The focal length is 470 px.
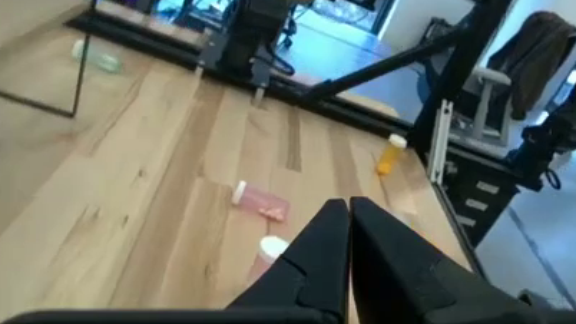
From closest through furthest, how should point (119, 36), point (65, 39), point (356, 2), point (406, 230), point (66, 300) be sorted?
point (406, 230) < point (66, 300) < point (65, 39) < point (119, 36) < point (356, 2)

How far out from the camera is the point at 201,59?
31.01 inches

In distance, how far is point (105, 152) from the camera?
0.52 metres

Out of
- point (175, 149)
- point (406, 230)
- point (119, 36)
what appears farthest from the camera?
point (119, 36)

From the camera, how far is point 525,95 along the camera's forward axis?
7.992 ft

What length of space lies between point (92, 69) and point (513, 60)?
7.828 feet

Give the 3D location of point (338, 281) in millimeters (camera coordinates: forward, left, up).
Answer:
(67, -7, -17)

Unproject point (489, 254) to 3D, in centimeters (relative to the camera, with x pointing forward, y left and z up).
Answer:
(238.7, -104.3, -47.8)

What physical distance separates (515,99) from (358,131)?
196.2cm

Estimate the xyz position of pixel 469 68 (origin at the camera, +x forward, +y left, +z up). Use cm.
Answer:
(79.7, -31.9, 16.5)

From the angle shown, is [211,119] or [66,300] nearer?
[66,300]

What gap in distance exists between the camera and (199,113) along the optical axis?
2.222 feet

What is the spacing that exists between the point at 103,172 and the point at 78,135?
0.07 meters

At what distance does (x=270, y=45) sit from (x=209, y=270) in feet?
1.58

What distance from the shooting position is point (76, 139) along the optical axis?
51.9 cm

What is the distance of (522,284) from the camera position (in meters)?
2.27

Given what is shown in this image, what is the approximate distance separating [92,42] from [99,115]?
0.751 feet

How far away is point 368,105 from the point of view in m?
0.96

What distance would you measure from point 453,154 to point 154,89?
22.12 inches

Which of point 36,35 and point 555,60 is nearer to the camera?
point 36,35

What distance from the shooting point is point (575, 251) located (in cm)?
279.9

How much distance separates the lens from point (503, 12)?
2.413ft

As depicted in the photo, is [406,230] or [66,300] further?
[66,300]
